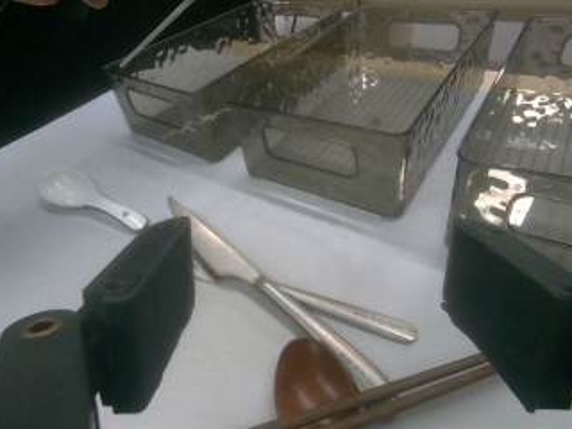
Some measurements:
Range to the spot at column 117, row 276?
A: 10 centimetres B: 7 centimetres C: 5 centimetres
B
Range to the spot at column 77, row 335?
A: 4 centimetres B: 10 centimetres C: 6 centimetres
C
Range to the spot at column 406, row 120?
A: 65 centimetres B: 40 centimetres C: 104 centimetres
B
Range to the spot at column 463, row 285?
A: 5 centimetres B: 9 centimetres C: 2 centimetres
B
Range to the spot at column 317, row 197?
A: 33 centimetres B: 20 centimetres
A
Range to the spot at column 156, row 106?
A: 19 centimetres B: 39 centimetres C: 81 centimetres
B
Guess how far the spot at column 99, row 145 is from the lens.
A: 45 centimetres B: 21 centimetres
A
